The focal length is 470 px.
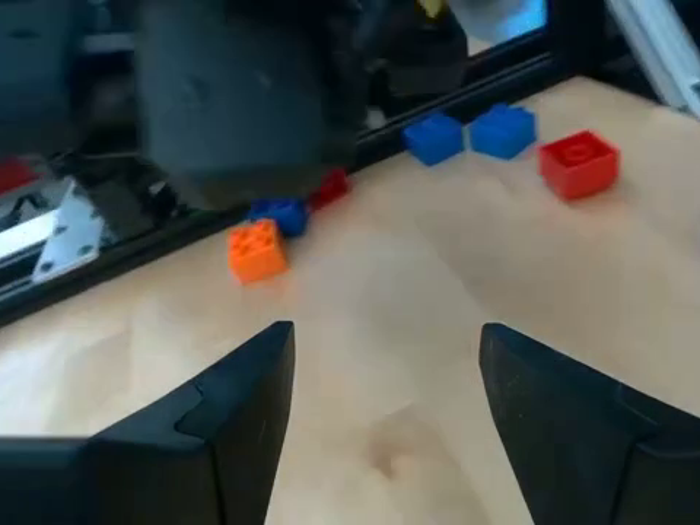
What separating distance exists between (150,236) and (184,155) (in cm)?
25.0

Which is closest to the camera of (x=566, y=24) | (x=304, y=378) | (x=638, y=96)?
(x=304, y=378)

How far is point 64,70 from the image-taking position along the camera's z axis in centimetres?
15.9

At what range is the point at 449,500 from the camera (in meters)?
0.167

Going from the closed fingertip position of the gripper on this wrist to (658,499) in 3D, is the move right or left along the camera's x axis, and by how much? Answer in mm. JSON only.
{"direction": "right", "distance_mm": 26}

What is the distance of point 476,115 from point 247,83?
282mm

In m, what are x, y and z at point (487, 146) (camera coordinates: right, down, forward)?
(0.093, -0.078, 0.320)

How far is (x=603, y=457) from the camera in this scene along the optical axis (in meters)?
0.064

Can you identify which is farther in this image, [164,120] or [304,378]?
[304,378]

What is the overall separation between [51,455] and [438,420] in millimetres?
174

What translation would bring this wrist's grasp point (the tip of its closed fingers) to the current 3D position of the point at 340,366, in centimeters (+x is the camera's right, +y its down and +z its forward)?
(-1.4, 3.0, 11.7)

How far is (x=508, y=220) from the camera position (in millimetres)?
269

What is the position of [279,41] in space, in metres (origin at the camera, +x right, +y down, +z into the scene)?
(-0.018, -0.055, 0.118)

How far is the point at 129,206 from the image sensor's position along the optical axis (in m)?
0.326

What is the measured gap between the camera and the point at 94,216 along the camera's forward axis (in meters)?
0.382

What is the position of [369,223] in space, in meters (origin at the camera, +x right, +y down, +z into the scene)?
(0.013, -0.025, 0.306)

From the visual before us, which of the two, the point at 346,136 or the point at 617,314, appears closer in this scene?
the point at 346,136

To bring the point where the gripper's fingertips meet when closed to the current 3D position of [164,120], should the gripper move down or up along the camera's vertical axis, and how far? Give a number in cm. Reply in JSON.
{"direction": "up", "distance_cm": 5.4}

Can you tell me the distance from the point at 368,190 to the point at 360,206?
0.019 meters

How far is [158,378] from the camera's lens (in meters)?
0.257

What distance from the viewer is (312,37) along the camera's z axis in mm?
122

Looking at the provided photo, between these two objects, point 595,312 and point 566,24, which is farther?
point 566,24

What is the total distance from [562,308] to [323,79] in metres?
0.155

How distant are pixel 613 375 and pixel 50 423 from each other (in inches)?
11.02

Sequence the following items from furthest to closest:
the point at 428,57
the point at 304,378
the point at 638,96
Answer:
1. the point at 638,96
2. the point at 304,378
3. the point at 428,57

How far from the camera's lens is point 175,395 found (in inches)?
2.76

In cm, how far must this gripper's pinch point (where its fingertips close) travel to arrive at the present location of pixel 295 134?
5.7
